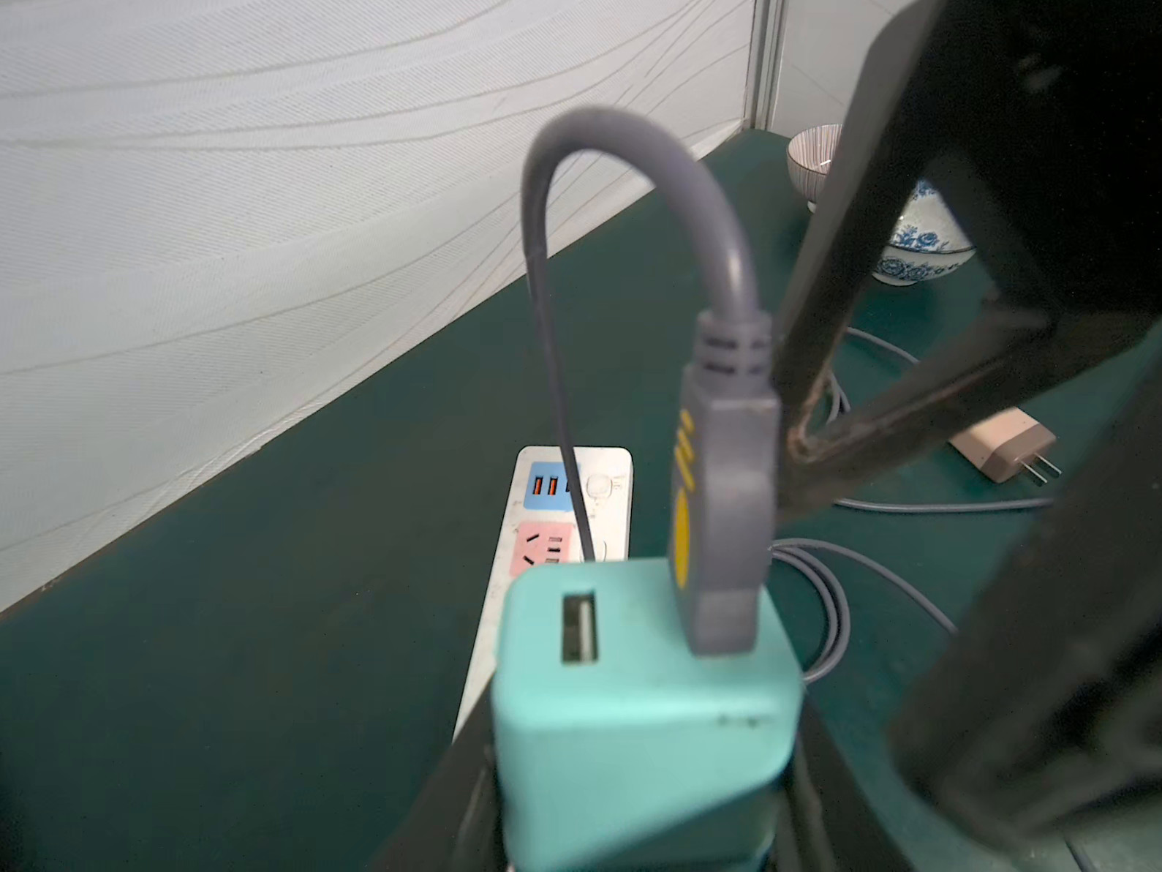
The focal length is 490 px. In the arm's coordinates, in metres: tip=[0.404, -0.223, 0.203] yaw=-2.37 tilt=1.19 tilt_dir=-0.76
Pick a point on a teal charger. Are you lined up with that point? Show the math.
Teal charger: at (639, 716)
Spot straight below the gripper: (613, 696)
Offset right in the picture ≈ 0.007 m
Offset up in the picture ≈ -0.012 m
Picture right, in the arm's axes = (cos(yaw), sin(yaw)) = (cos(-2.37), sin(-2.37)) = (-0.717, -0.697)
Picture up, in the arm's axes = (-sin(yaw), cos(yaw)) = (0.697, -0.717)
Move = offset right * picture right + offset up * picture up = 0.007 * (-0.717, -0.697) + (-0.012) * (0.697, -0.717) = (-0.013, 0.004) m
Target = tip + move = (0.404, -0.223) + (-0.013, 0.004) = (0.391, -0.219) m
Length of the move = sqrt((-0.013)^2 + 0.004^2) = 0.014 m
Lined up (within 0.02 m)? 0.014 < 0.02, so yes
